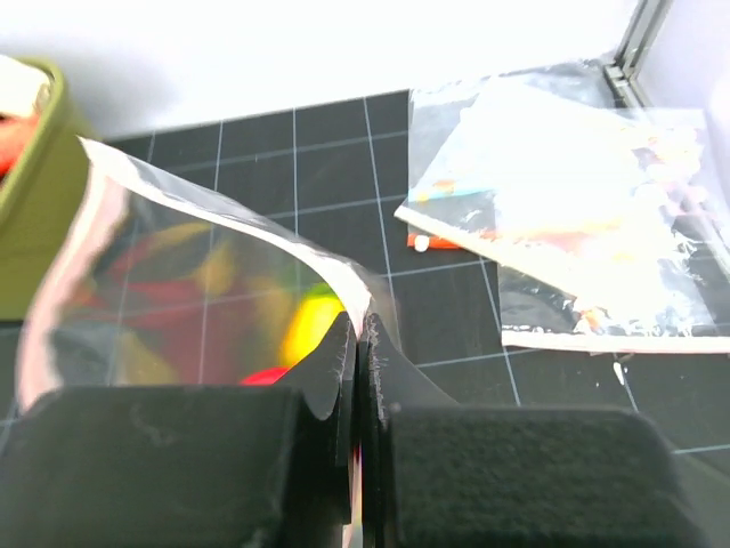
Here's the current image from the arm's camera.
**Depth of the surface at x=704, y=395 from the viewer? No need to be exact.**
approximately 0.41 m

**Who's closer to the camera, the surface at x=687, y=287 or the surface at x=132, y=110?**
the surface at x=687, y=287

**How far does the surface at x=132, y=110 sit from the surface at x=687, y=287? No need to be exact.**
approximately 0.74 m

**Tell which is farther away: the surface at x=357, y=18 or the surface at x=57, y=249.**
the surface at x=357, y=18

**I'm checking: the surface at x=405, y=323 further than 0.3 m from the camera?**
yes

